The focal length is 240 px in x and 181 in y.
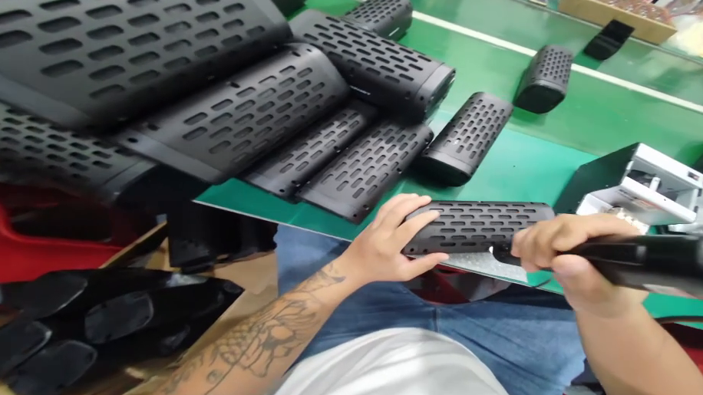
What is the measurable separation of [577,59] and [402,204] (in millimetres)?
990

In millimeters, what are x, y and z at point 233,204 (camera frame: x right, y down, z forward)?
(-167, 9, 465)

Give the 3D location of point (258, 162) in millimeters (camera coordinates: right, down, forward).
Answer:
(-106, -60, 350)

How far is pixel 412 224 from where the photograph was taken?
29.1cm

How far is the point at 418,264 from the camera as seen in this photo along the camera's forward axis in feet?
1.018

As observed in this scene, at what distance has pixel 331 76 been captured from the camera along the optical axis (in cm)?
31.1

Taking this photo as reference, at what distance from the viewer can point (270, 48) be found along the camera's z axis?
289 mm

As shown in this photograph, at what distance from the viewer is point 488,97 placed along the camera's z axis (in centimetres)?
36.3

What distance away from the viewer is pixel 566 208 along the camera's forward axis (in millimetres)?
363

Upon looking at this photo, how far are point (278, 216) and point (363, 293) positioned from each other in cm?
24.8

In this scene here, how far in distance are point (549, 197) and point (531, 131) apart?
22.1 cm

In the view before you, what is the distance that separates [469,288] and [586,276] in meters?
1.045

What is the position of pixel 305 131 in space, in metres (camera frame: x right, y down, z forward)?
(-0.059, -0.120, 0.361)

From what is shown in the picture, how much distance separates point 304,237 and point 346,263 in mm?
185

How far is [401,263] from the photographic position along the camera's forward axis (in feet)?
1.028

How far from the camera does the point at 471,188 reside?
1.362 feet

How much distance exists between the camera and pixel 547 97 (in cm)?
40.2

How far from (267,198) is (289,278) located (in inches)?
7.57
